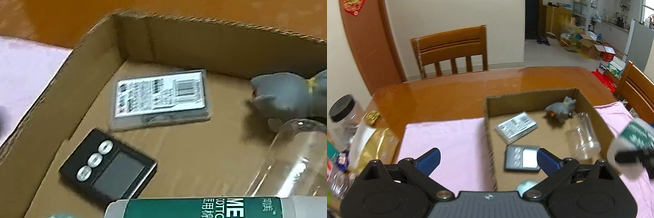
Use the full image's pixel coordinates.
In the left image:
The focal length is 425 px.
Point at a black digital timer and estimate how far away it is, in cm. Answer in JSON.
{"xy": [106, 170], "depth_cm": 32.3}
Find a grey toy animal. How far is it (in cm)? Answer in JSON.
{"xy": [301, 96], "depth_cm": 32.2}
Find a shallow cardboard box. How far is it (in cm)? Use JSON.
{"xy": [95, 53], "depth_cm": 37.0}
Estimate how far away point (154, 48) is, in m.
0.40
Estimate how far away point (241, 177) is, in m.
0.33
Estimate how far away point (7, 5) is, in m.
0.53
